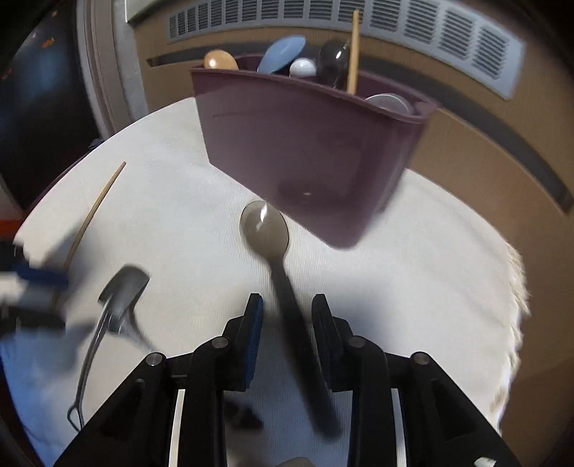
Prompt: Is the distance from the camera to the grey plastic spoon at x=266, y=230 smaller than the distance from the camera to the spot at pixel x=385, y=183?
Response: nope

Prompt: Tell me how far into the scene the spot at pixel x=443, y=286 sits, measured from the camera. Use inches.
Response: The spot at pixel x=443, y=286 sits about 5.4 inches away.

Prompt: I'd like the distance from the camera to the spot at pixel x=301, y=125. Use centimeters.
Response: 9.6 centimeters.

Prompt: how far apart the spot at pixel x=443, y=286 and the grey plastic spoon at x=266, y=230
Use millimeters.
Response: About 142 millimeters apart.

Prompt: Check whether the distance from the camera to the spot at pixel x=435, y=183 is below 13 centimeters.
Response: nope

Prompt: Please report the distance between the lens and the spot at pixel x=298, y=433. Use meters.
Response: Close to 0.087 meters.

